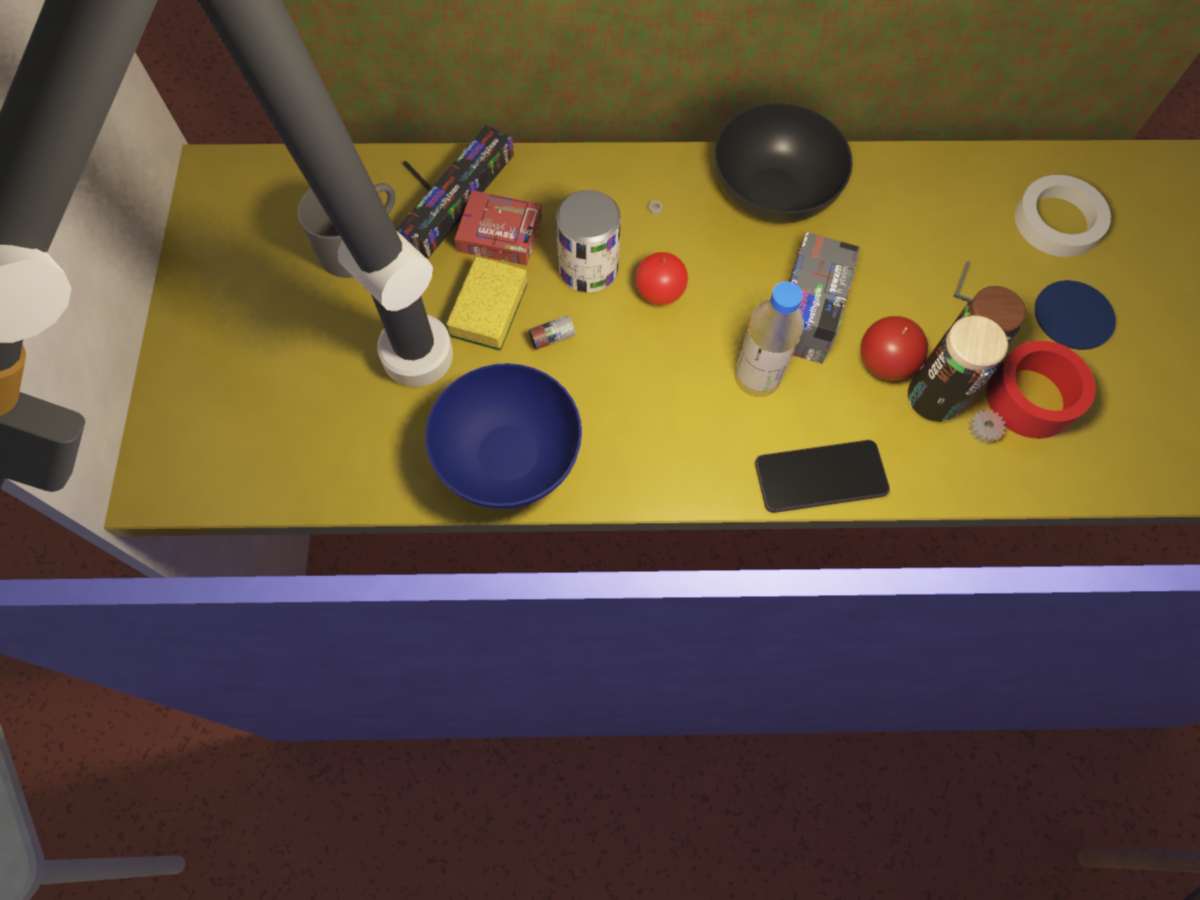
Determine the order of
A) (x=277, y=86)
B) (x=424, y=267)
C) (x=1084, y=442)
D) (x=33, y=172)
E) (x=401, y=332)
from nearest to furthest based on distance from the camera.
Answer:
(x=33, y=172) → (x=277, y=86) → (x=424, y=267) → (x=401, y=332) → (x=1084, y=442)

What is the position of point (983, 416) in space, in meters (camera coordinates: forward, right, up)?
(1.053, 0.441, 0.039)

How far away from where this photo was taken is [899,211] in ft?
3.878

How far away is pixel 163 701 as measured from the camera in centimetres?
115.1

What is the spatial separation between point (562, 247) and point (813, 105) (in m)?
0.819

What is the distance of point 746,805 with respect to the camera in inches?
61.93

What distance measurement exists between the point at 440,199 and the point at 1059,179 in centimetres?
79.0

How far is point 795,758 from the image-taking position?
63.16 inches

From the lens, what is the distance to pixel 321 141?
70.4 cm

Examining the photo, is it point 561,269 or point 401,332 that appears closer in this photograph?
point 401,332

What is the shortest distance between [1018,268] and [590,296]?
1.768 ft

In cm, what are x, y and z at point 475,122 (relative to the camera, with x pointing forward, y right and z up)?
(167.2, -22.7, 59.8)

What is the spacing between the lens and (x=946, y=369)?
96.9 cm

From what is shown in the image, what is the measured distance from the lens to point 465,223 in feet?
3.716

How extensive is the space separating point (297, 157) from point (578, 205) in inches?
15.41

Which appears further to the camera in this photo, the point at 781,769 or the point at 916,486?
the point at 781,769

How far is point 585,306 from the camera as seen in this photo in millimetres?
1121
